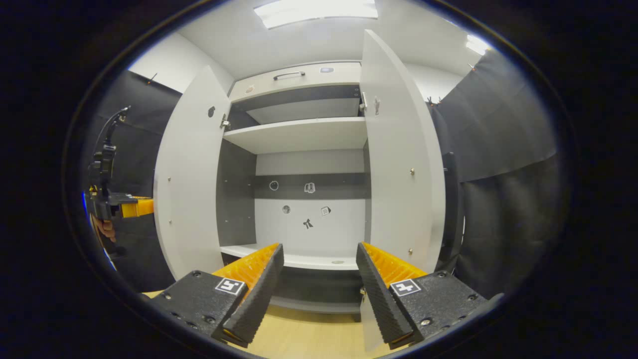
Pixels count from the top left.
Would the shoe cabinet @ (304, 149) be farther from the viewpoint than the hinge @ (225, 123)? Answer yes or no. yes
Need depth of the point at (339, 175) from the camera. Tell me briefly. I'd estimate 28.0 inches.
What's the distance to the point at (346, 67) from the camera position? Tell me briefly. Around 17.7 inches.
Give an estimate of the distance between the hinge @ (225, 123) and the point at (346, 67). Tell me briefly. The distance is about 20.8 inches.
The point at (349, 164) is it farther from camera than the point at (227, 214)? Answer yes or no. yes
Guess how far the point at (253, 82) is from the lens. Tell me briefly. Close to 20.0 inches.
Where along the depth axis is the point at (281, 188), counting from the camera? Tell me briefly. It's 29.6 inches away.
